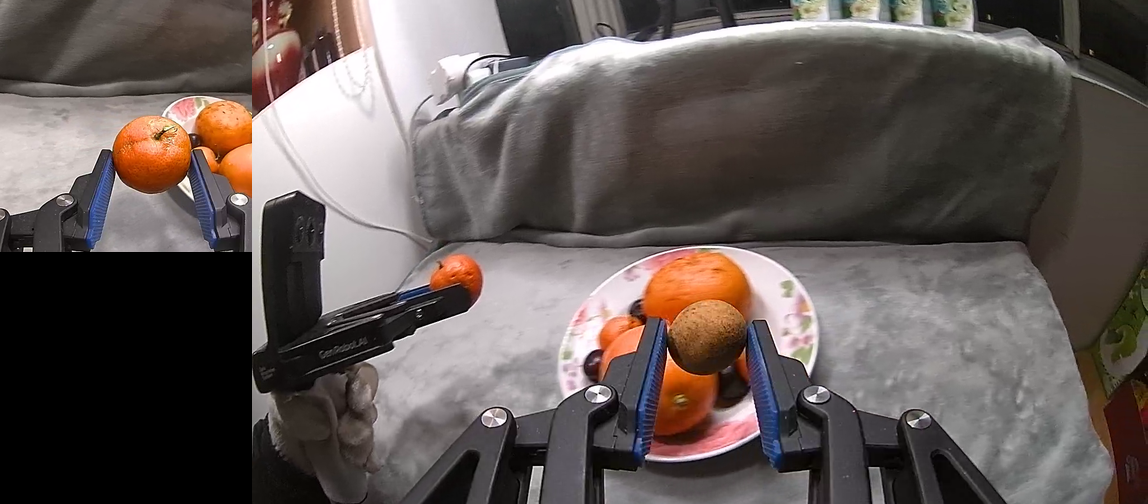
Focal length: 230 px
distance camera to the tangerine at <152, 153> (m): 0.102
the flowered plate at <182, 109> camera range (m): 0.279
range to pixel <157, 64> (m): 0.306
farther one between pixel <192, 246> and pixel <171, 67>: pixel <171, 67>
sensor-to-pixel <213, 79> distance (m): 0.357
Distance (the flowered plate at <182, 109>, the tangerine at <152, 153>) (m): 0.189
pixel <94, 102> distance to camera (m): 0.292
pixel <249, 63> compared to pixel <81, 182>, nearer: pixel <81, 182>
